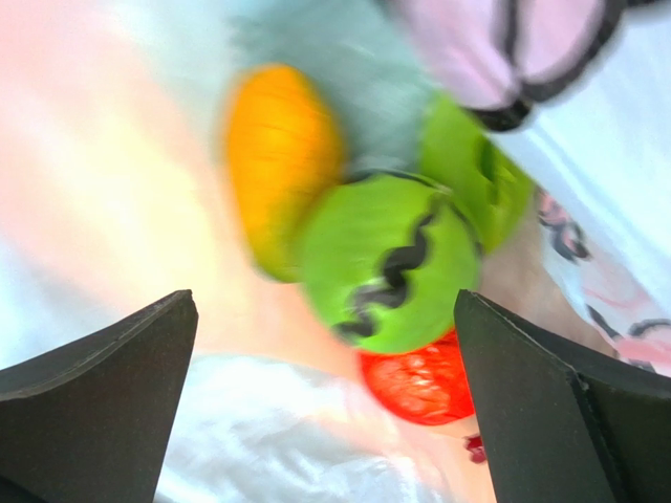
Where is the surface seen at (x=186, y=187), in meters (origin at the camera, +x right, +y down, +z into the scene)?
(-0.094, -0.041, 0.282)

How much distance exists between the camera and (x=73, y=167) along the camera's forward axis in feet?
0.949

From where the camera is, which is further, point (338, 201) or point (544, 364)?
point (338, 201)

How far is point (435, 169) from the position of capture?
0.223m

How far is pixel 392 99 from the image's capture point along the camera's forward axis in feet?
0.803

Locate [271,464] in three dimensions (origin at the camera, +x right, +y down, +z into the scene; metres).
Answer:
(-0.041, 0.136, 0.287)

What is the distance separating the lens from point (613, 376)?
79 mm

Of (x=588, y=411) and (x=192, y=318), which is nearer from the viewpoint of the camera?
(x=588, y=411)

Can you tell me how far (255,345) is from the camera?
11.38 inches

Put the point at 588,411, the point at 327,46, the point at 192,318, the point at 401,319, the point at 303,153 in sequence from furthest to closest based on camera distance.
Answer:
the point at 327,46 → the point at 303,153 → the point at 401,319 → the point at 192,318 → the point at 588,411

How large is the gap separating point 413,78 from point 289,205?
98 mm

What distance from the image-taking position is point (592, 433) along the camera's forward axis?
7.2 cm

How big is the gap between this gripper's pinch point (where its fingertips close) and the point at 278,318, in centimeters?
14.4

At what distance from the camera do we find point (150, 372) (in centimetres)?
11.2

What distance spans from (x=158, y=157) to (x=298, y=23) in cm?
11.7

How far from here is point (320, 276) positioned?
7.66 inches

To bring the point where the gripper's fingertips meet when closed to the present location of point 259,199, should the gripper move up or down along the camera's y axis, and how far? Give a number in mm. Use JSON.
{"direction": "up", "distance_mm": 42}

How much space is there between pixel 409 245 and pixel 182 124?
0.553ft

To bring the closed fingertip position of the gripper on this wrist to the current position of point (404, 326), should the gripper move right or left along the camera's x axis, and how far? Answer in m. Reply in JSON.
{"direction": "right", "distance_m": 0.032}

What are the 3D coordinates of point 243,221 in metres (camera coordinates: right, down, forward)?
(-0.047, -0.015, 0.230)

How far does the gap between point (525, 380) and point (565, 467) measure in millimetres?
19

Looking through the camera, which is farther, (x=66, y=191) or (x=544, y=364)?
(x=66, y=191)

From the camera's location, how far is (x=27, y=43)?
270 mm

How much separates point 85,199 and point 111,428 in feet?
0.805

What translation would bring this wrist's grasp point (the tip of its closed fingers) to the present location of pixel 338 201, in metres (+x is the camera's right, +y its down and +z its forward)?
(0.005, -0.038, 0.048)

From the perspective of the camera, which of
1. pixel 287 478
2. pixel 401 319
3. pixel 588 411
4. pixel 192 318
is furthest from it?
pixel 287 478

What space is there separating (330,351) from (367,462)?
0.075 metres
